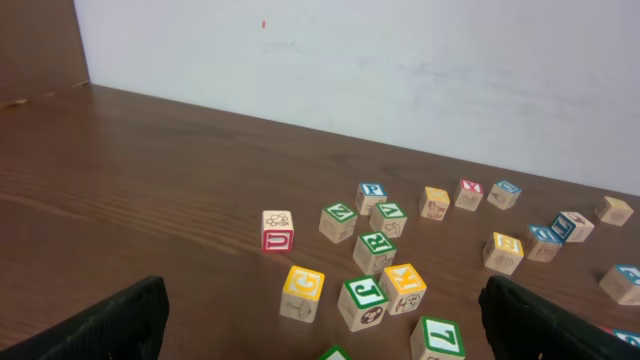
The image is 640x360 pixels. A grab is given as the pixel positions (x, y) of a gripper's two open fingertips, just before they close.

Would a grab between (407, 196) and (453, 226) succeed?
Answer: Yes

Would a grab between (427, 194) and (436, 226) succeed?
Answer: Yes

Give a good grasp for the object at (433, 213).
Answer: [[412, 205], [450, 213]]

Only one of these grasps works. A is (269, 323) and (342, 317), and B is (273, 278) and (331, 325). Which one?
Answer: B

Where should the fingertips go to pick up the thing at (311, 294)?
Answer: [[272, 292], [330, 308]]

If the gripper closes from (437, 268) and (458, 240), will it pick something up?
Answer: No

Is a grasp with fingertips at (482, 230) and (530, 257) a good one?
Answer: No

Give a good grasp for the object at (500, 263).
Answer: [[475, 250], [523, 267]]

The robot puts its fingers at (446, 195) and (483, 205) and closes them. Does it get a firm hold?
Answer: Yes

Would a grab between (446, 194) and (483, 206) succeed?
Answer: Yes

